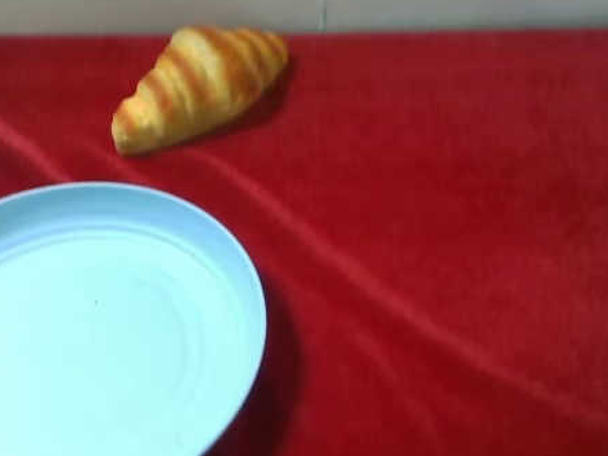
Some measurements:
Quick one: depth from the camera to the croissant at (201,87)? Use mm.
576
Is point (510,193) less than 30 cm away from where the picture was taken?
Nope.
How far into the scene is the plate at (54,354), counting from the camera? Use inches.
18.1
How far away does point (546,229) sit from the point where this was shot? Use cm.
52.3
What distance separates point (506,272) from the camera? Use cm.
50.0
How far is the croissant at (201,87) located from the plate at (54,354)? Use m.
0.215
